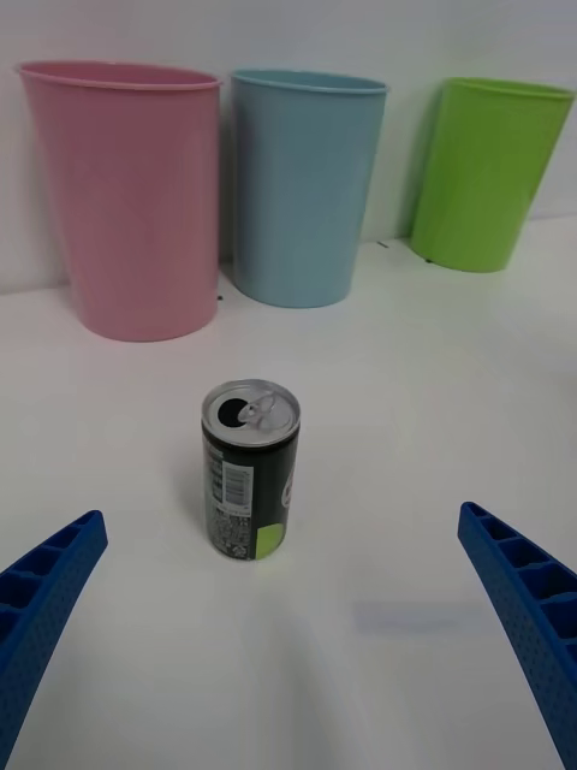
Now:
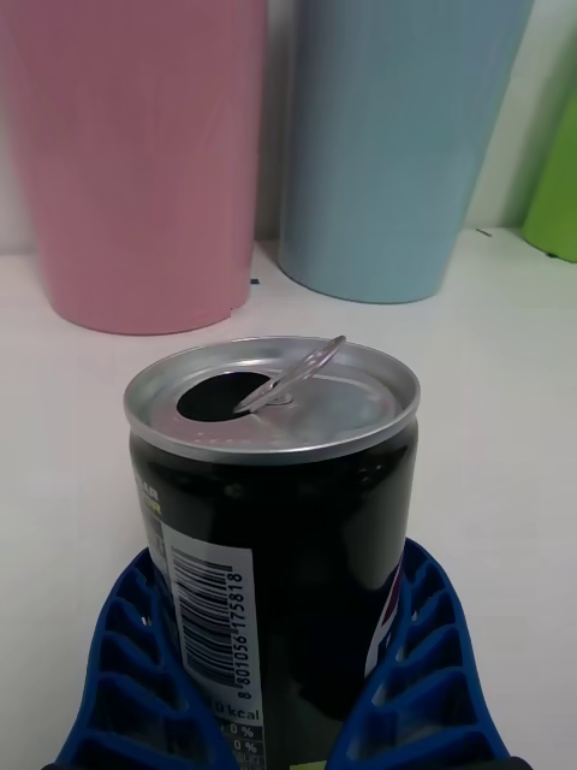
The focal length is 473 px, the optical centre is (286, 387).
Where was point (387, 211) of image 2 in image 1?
[303, 249]
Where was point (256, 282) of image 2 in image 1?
[221, 298]
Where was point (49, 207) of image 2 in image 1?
[92, 268]
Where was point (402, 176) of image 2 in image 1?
[310, 228]
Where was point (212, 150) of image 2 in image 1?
[191, 228]
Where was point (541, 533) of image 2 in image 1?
[387, 431]
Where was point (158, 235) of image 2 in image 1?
[161, 280]
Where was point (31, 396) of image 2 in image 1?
[95, 385]
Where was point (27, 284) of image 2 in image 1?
[61, 312]
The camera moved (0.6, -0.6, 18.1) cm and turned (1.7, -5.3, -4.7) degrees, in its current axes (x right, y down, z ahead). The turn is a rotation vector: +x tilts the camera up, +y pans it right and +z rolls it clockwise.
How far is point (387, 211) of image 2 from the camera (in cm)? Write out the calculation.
Match in image 1: (303, 249)
Lens distortion: small
Without the rotation = (303, 249) rotated by (-1.7, 5.3, 4.7) degrees = (357, 267)
Parallax in y = 267 − 211 = 56 px
Pixels from centre = 267 − 387 = -120 px
Depth = (focal length × move down − pixels from centre × move ahead) / parallax = (473 × (-0.6) − (-120) × 18.1) / 56 = (-283.8 − (-2172)) / 56 = 1888.2 / 56 = 33.7 cm
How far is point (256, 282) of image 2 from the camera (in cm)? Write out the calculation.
Match in image 1: (221, 298)
Lens distortion: small
Without the rotation = (221, 298) rotated by (-1.7, 5.3, 4.7) degrees = (272, 310)
Parallax in y = 310 − 282 = 28 px
Pixels from centre = 310 − 387 = -77 px
Depth = (focal length × move down − pixels from centre × move ahead) / parallax = (473 × (-0.6) − (-77) × 18.1) / 28 = (-283.8 − (-1393.7)) / 28 = 1109.9 / 28 = 39.6 cm
